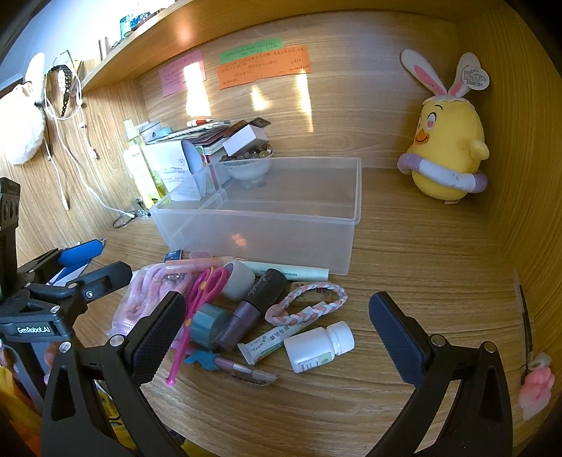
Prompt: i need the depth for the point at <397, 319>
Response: 0.076 m

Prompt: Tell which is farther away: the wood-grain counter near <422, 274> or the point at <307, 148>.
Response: The point at <307, 148>

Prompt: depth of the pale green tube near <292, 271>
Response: 0.218 m

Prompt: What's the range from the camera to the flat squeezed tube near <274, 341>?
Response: 0.161 m

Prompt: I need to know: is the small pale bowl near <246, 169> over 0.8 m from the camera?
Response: No

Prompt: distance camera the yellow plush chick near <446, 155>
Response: 0.217 m

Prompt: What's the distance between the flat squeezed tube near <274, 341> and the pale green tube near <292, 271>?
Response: 0.077 m

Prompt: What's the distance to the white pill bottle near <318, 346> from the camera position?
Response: 0.138 m

